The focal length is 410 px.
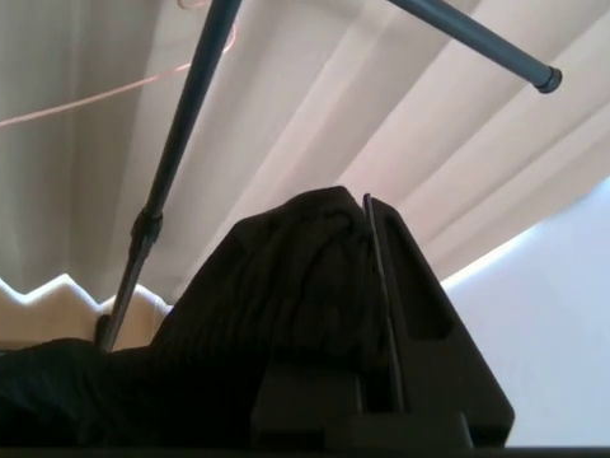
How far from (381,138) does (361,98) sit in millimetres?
102

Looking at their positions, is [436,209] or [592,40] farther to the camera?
[436,209]

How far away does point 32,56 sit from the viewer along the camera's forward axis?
1.960 ft

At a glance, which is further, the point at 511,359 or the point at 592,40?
the point at 511,359

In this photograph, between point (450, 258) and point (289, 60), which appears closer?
point (289, 60)

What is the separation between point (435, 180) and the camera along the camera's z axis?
89.0 cm

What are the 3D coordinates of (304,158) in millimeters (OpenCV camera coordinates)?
(0, -139, 814)

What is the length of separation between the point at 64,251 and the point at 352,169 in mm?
757

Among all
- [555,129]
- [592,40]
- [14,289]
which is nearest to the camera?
[592,40]

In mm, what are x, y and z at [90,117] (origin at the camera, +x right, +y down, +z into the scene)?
(-356, -186, 701)

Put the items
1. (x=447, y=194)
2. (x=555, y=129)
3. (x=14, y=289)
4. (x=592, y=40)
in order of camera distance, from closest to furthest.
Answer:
(x=592, y=40), (x=555, y=129), (x=447, y=194), (x=14, y=289)

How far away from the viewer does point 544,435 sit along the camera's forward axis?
3.189 feet

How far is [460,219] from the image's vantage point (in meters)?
1.03

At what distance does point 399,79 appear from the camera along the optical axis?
2.170ft

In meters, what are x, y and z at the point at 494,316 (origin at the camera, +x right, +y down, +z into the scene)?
(0.545, 0.250, 1.154)

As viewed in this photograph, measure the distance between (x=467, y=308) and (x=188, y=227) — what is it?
85.9cm

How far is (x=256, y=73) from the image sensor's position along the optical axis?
0.65m

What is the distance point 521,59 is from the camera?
35.9 centimetres

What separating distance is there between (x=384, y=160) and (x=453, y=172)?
166 millimetres

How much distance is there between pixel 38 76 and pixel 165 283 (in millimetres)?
683

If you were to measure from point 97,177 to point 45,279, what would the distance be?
487mm

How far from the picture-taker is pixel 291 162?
820 mm

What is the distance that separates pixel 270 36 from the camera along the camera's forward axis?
596 millimetres
